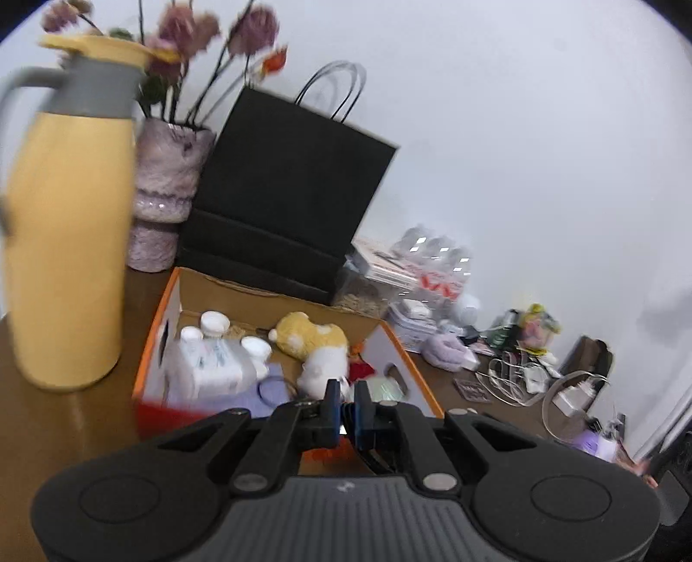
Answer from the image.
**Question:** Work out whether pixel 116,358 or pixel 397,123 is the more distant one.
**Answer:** Pixel 397,123, I'd say.

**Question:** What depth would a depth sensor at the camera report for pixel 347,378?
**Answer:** 40.4 centimeters or so.

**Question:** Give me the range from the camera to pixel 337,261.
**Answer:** Pixel 337,261 sits about 50.8 centimeters away.

